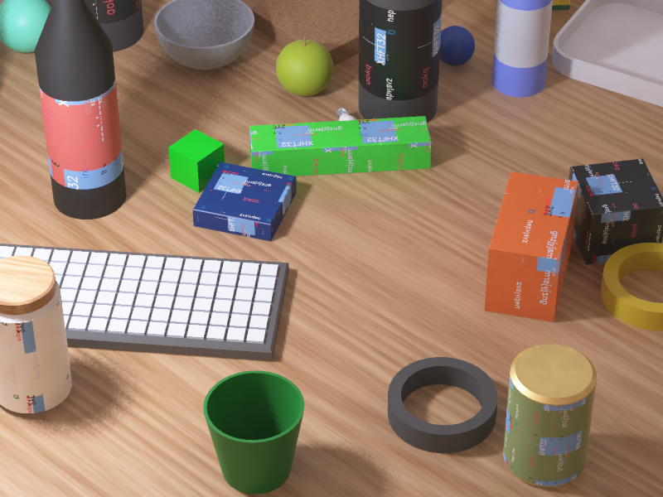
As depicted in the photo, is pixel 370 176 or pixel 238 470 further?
pixel 370 176

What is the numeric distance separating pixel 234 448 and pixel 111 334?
0.792 feet

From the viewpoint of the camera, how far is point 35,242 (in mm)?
1885

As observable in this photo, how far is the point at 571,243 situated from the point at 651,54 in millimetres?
365

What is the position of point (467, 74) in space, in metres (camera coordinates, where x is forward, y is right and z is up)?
(2.108, 0.154, 0.198)

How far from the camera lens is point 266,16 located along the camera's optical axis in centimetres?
215.5

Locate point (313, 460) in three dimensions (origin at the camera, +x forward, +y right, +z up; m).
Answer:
(1.654, -0.016, -0.190)

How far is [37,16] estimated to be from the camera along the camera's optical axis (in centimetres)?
210.0

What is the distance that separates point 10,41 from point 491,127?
1.822 feet

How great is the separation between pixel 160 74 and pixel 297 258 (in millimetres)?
359

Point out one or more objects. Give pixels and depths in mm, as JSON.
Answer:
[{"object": "ball", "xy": [22, 23], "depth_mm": 2095}]

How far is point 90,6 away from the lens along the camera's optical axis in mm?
2102

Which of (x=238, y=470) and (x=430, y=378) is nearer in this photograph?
(x=238, y=470)

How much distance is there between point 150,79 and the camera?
2.10m

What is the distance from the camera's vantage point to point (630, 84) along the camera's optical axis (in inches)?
81.29

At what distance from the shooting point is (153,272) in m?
1.82

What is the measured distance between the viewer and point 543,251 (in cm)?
174.8

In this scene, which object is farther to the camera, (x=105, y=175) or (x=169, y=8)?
(x=169, y=8)
